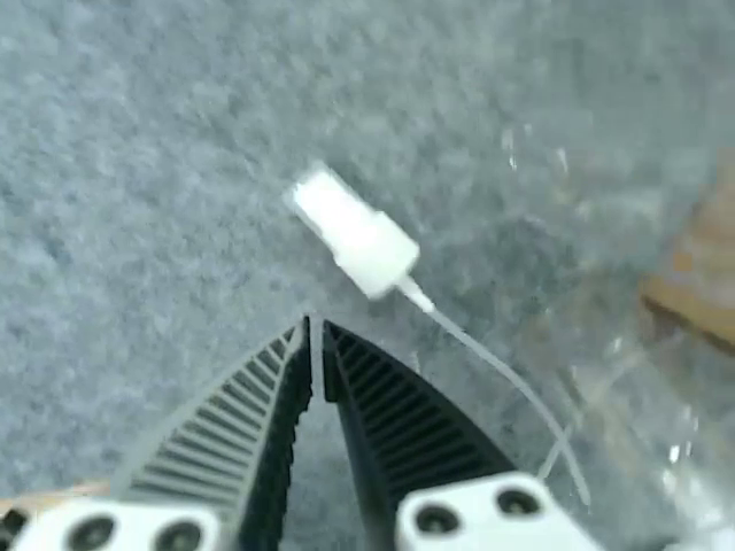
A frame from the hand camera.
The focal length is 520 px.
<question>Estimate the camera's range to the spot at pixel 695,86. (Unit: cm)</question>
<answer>17 cm, roughly.</answer>
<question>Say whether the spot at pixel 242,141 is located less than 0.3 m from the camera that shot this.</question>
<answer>yes</answer>
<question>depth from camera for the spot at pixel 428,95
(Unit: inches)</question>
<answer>About 7 in from the camera.</answer>
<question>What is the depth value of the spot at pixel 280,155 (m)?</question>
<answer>Around 0.17 m.</answer>
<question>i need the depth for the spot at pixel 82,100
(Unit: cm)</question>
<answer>The camera is 16 cm from the spot at pixel 82,100.</answer>
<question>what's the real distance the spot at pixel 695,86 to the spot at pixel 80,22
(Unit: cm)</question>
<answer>Roughly 19 cm in a straight line.</answer>
